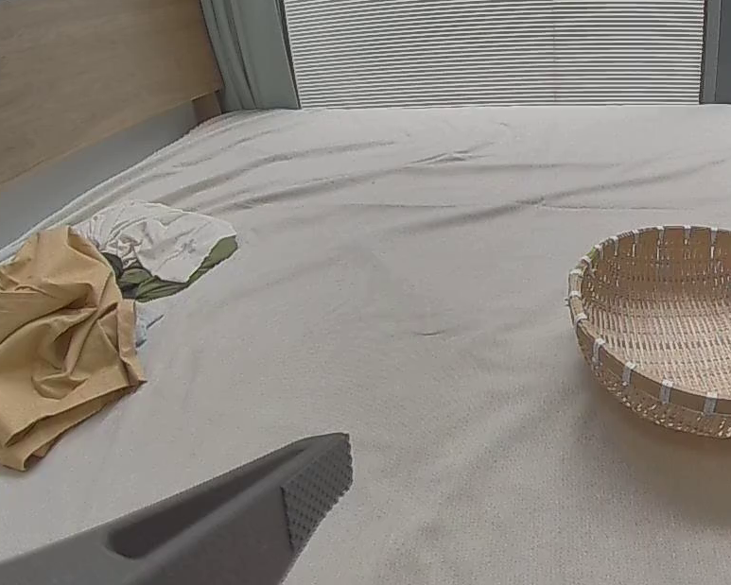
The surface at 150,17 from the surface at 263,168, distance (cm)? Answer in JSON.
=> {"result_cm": 71.2}
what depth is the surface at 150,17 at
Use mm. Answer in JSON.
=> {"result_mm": 1358}
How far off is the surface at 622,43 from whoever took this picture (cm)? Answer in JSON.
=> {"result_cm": 116.1}
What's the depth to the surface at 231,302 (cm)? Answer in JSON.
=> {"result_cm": 69.1}
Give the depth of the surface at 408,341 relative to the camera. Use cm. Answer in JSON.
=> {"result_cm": 54.2}
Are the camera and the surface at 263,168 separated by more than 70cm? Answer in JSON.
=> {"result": true}
